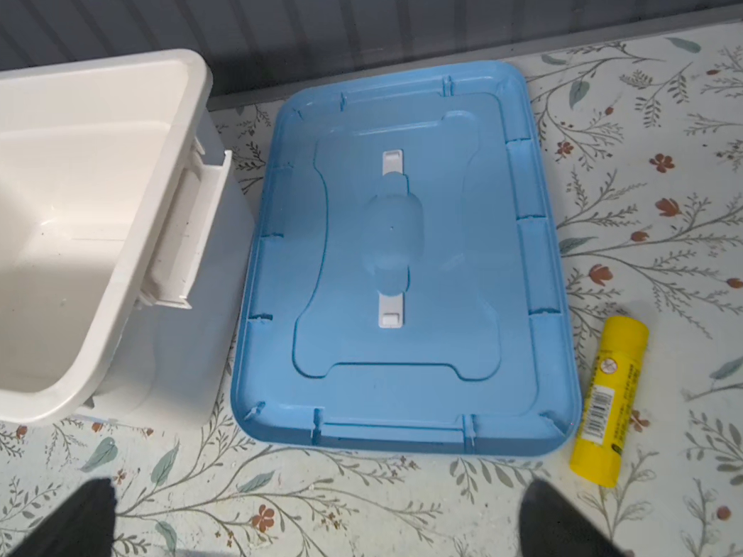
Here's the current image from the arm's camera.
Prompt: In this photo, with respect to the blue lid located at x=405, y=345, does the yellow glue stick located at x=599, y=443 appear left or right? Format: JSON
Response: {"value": "right"}

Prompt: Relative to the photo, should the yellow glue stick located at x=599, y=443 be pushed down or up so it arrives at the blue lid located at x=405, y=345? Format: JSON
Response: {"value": "up"}

